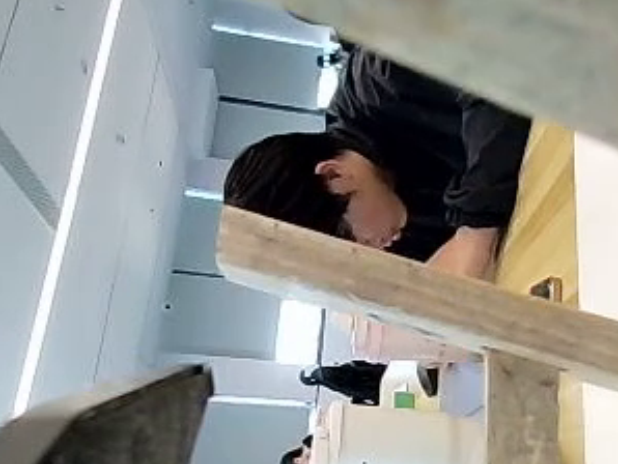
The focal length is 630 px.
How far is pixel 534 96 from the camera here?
70 mm

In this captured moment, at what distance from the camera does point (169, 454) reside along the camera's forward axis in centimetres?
8.5

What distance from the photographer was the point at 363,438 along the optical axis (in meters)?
0.616

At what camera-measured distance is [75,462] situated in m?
0.066

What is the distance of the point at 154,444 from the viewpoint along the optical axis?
0.265 feet

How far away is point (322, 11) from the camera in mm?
71

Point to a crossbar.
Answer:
(502,326)

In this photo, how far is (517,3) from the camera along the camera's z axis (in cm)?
5.2
